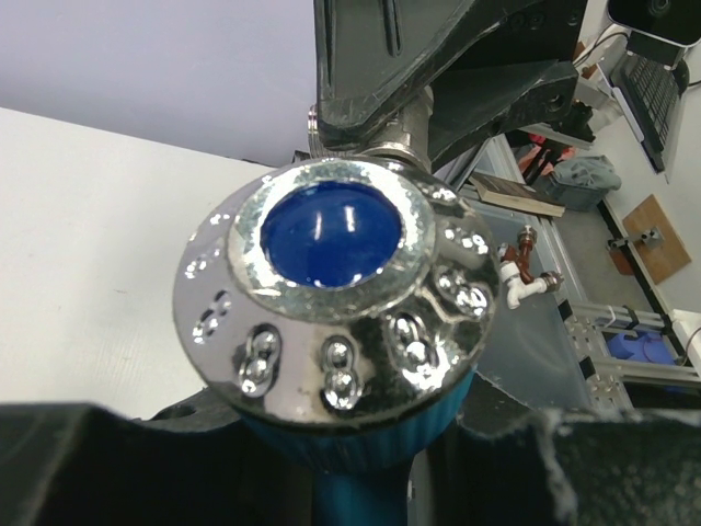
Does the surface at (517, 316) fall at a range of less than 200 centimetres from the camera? yes
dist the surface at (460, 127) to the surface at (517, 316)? roughly 70.5 centimetres
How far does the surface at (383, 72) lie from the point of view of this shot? 13.8 centimetres from the camera.
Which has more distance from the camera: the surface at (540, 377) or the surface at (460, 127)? The surface at (540, 377) is the more distant one.
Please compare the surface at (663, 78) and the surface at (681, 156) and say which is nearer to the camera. The surface at (663, 78), by the look of it.
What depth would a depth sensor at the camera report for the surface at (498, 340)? The depth is 76.5 centimetres.
